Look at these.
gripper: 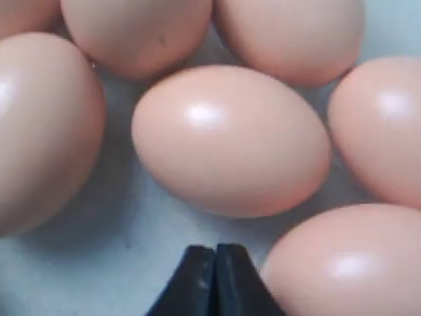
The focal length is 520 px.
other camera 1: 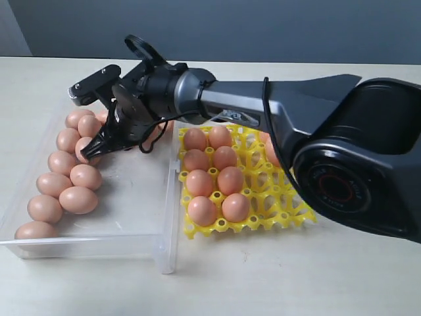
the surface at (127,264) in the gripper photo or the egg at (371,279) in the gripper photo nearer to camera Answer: the egg at (371,279) in the gripper photo
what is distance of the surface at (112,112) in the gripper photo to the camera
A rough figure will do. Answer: 18 cm
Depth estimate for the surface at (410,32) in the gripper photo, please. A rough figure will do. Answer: 20 cm
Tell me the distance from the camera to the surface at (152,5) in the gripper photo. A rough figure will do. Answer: 13 cm
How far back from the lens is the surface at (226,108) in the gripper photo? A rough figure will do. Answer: 13 cm
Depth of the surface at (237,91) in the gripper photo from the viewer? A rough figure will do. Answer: 13 cm
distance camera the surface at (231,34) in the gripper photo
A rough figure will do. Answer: 15 cm
